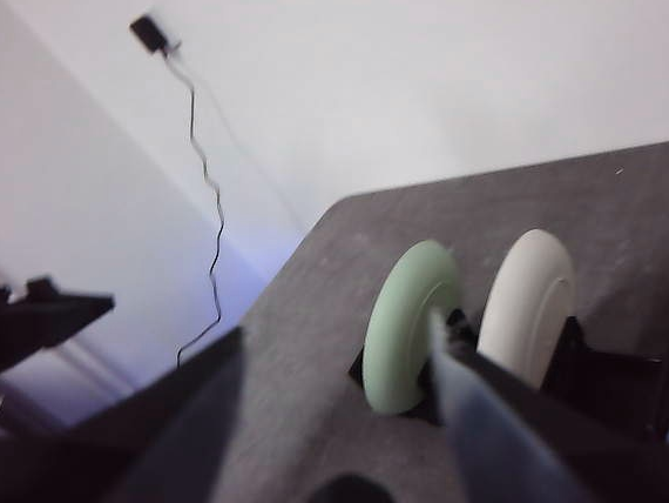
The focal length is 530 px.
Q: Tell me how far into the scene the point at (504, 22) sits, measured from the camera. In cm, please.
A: around 72.6 cm
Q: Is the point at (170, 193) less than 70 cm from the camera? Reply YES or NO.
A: NO
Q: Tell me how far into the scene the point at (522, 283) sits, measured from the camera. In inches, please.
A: around 16.5 in
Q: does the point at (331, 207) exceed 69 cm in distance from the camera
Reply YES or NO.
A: YES
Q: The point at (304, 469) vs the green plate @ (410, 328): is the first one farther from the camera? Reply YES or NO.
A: YES
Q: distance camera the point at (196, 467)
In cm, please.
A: around 9.9 cm
